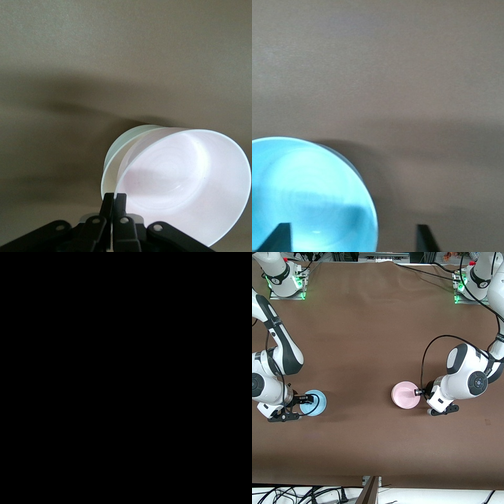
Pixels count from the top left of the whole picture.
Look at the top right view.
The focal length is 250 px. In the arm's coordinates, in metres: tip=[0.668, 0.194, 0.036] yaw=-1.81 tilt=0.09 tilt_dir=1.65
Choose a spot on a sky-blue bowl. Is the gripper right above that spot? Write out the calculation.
Sky-blue bowl: at (287, 198)
Spot straight below the gripper: (360, 216)
Gap right in the image ~ -0.059 m
Gap up in the image ~ 0.011 m
Image right, in the arm's axes = (cos(yaw), sin(yaw)) = (cos(-1.81), sin(-1.81)) = (-0.237, -0.972)
Image up, in the arm's axes = (-sin(yaw), cos(yaw)) = (0.972, -0.237)
Move = gap right * image right + gap up * image up = -0.059 * (-0.237, -0.972) + 0.011 * (0.972, -0.237) = (0.025, 0.055) m
Target = tip + move = (0.668, 0.194) + (0.025, 0.055) = (0.693, 0.249) m
Length of the move = sqrt(0.025**2 + 0.055**2) = 0.060 m
Lined up (within 0.02 m)? 0.060 >= 0.02, so no
